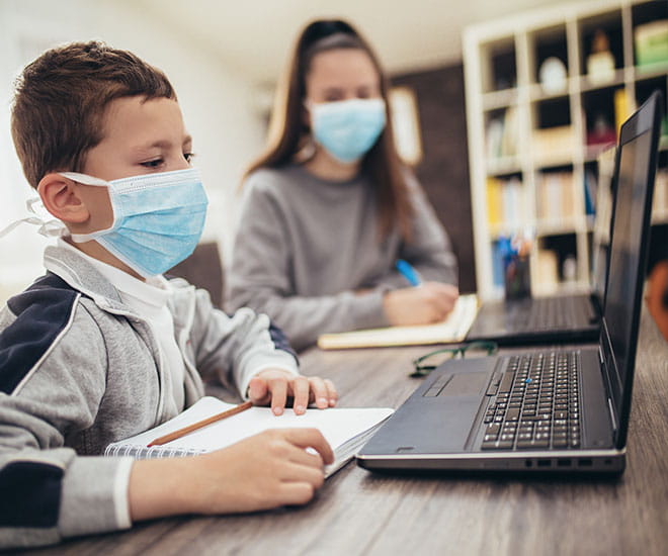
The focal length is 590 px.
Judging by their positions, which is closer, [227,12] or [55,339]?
[55,339]

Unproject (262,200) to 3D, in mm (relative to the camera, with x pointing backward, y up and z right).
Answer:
(-1654, 219, -201)

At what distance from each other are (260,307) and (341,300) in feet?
0.70

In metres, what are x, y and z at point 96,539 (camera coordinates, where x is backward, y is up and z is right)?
(-0.50, -0.22, -0.20)

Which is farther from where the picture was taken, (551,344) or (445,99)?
(445,99)

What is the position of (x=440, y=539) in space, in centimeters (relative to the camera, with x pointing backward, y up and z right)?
(-45, -20, 8)

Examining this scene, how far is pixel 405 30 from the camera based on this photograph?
4.48 m

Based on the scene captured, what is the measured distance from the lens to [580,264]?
346cm

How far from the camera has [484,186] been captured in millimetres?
3537

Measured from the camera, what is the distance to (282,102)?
1.72 meters

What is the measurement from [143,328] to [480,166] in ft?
10.1

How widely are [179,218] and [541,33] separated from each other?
10.6 feet

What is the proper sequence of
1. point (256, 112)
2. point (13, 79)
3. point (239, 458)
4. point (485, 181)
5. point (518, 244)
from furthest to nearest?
point (256, 112) → point (485, 181) → point (518, 244) → point (13, 79) → point (239, 458)

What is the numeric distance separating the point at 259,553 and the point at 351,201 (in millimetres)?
1380

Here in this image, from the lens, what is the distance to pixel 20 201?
2615mm

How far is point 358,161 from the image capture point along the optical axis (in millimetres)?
1814

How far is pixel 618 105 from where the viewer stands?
10.5ft

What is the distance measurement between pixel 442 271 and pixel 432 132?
385 centimetres

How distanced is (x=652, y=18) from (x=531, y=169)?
101cm

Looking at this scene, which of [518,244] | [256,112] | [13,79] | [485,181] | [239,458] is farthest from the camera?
[256,112]

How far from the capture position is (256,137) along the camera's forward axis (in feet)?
17.9

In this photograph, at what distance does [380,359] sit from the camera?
113 centimetres

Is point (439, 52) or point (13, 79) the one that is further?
point (439, 52)
